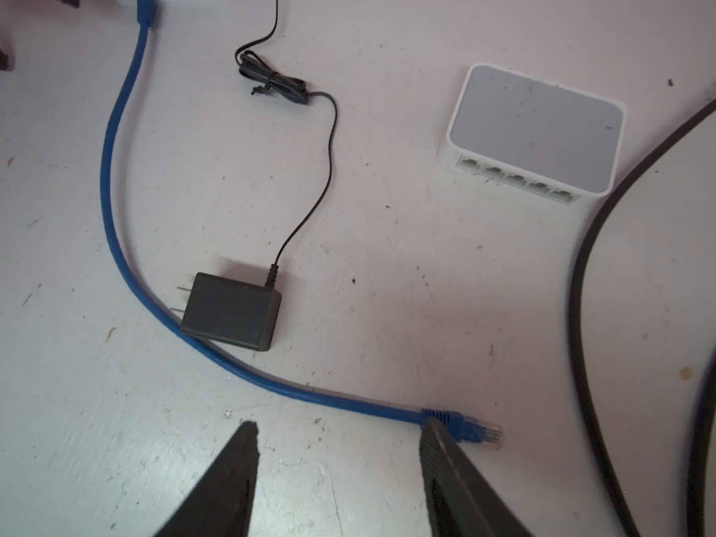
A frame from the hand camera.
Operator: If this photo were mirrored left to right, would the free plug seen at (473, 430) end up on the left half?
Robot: Yes.
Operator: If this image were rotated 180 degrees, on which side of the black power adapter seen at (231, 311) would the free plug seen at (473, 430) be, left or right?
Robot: Left.
